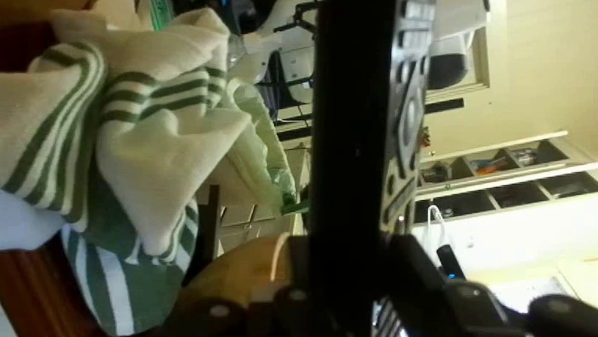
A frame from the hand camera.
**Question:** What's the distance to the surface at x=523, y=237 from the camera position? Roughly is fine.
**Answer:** 9 feet

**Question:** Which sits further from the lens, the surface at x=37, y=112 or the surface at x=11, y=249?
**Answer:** the surface at x=11, y=249

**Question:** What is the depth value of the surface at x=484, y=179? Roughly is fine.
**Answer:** 10 feet

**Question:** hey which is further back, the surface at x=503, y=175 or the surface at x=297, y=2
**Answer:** the surface at x=503, y=175

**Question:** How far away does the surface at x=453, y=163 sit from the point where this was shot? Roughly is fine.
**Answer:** 11 feet

